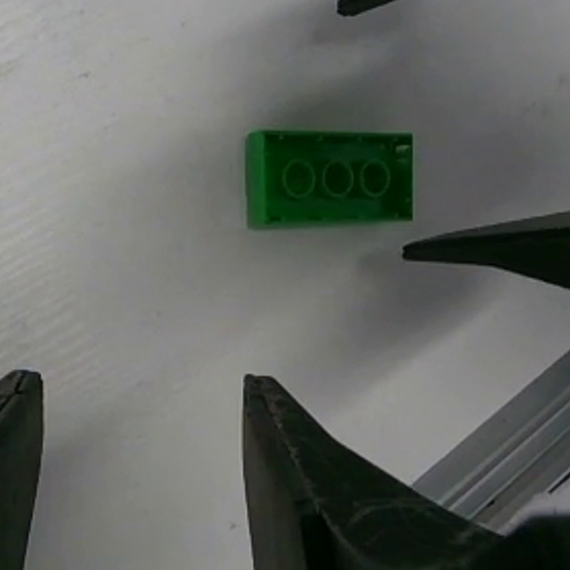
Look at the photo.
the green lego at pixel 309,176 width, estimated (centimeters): 3
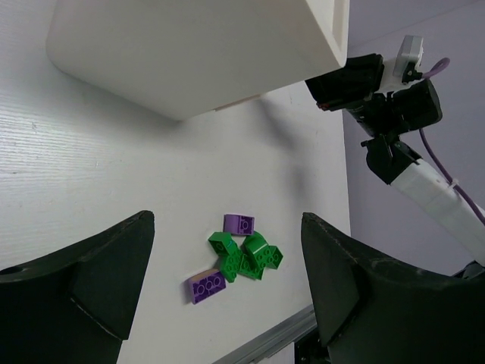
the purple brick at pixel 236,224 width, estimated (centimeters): 3
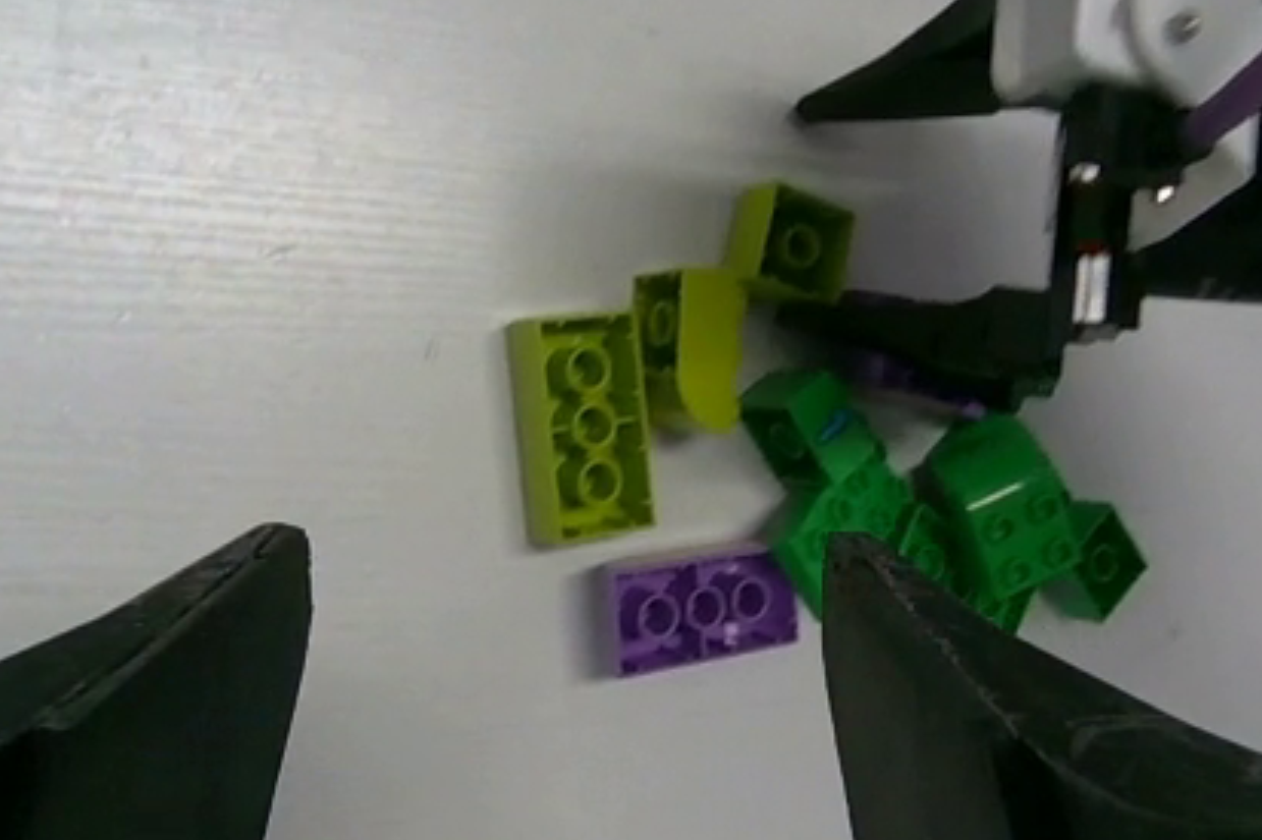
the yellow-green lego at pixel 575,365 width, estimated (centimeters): 4
